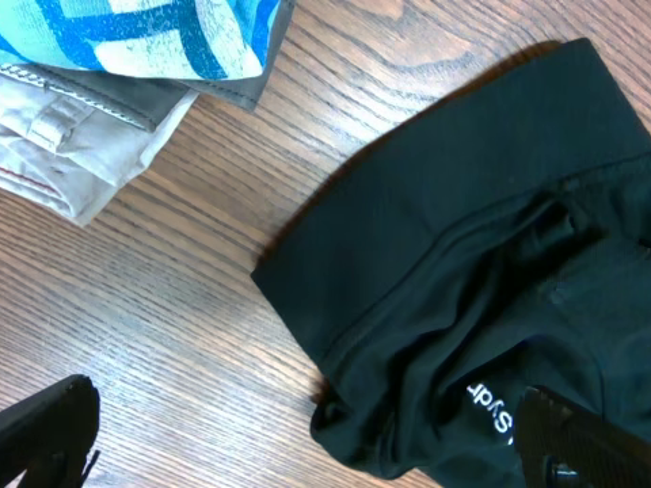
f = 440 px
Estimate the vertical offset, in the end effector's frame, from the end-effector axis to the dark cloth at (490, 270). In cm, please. 3cm down
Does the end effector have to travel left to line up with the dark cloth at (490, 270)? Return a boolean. False
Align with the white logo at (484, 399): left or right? Right
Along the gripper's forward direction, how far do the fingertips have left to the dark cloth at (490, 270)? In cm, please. Around 12cm
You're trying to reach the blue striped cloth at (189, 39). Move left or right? Left
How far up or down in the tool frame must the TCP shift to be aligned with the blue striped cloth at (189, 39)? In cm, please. 7cm up
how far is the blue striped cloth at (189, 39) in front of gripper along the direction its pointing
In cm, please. Around 6cm
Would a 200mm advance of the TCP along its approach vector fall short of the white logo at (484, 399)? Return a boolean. False
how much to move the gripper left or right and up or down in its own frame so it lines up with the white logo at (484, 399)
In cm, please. 8cm right / 8cm down
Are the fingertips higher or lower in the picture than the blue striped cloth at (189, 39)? Lower
